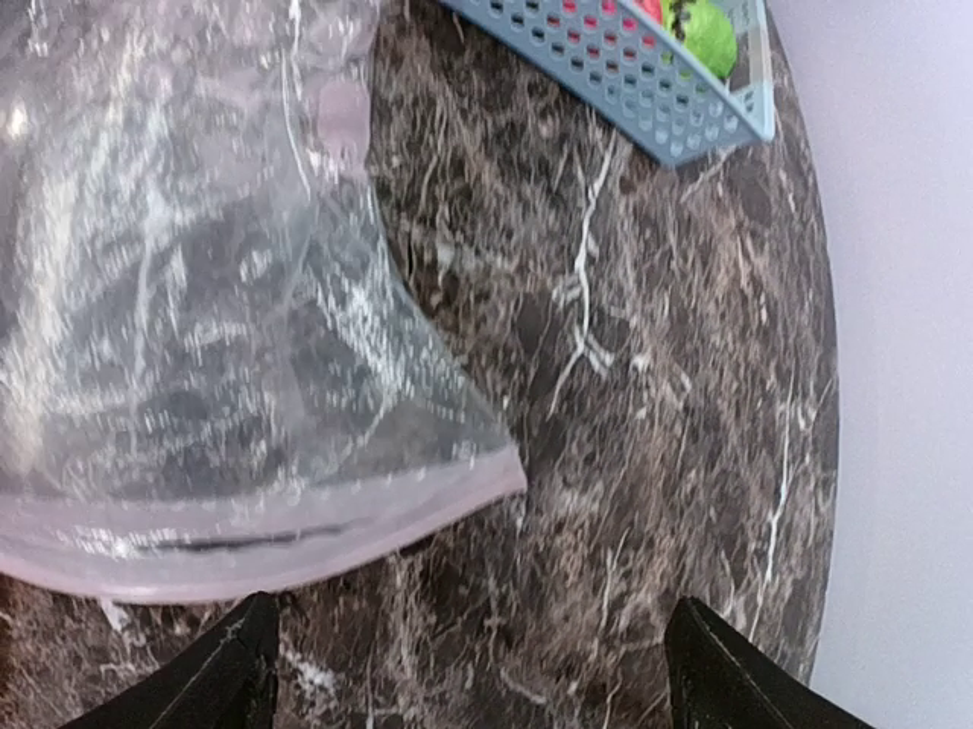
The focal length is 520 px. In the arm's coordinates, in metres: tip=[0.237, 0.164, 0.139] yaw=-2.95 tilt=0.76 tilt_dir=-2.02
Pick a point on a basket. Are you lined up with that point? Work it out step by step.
Basket: pixel (616, 59)
Going straight down, the gripper lands at: (323, 529)
Offset right in the picture ~ 0.135 m
Offset up in the picture ~ 0.247 m
Picture right, in the arm's axes = (cos(yaw), sin(yaw)) = (cos(-2.95), sin(-2.95)) = (-0.982, -0.190)
Picture up, in the arm's axes = (-sin(yaw), cos(yaw)) = (0.190, -0.982)
Move = offset right * picture right + offset up * picture up = 0.135 * (-0.982, -0.190) + 0.247 * (0.190, -0.982) = (-0.086, -0.268) m
Target = tip + move = (0.237, 0.164) + (-0.086, -0.268) = (0.151, -0.104) m
Length of the move = sqrt((-0.086)**2 + (-0.268)**2) = 0.281 m
Lined up (within 0.02 m)? 0.281 >= 0.02, so no
